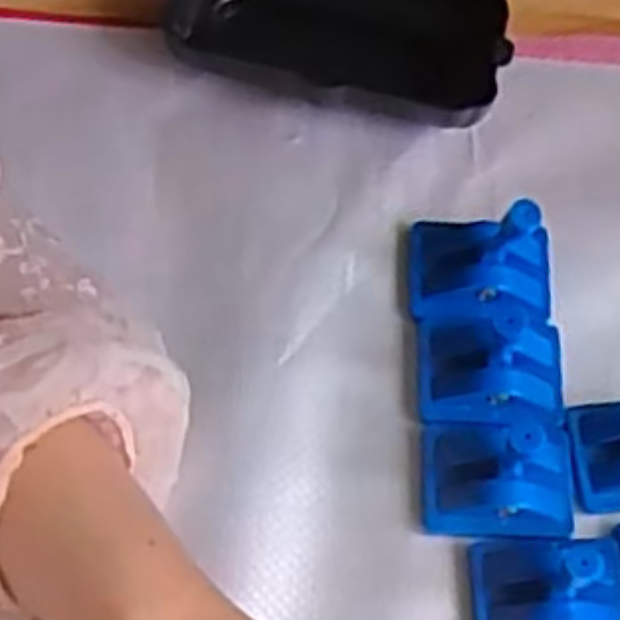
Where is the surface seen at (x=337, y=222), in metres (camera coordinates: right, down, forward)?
(0.009, -0.028, 0.390)

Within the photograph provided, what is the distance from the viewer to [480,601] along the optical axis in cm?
33.9

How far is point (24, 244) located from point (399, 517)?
13.6 centimetres

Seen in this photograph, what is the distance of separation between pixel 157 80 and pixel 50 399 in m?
0.164

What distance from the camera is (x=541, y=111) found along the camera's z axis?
413 mm

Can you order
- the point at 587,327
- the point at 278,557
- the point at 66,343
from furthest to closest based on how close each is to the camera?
the point at 587,327
the point at 278,557
the point at 66,343

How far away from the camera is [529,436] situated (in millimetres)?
352

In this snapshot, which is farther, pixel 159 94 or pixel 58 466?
pixel 159 94

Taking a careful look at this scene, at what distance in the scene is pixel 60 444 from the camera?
29.3cm

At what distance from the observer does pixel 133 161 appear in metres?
0.397

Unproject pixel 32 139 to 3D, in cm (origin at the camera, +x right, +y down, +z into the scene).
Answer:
(-9.4, -5.7, 40.0)

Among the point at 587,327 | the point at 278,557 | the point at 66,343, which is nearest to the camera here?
the point at 66,343

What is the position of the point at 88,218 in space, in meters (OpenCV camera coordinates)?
(-0.073, -0.030, 0.386)

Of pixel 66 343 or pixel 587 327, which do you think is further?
pixel 587 327

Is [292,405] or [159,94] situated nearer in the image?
[292,405]

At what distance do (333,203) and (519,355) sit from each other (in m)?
0.082

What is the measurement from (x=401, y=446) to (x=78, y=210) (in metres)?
0.131

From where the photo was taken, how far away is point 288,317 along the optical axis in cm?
37.4

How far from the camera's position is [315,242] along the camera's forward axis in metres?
0.386

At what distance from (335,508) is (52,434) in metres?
0.097

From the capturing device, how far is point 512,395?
355mm

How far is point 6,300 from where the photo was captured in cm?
30.6

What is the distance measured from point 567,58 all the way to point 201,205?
0.465 feet
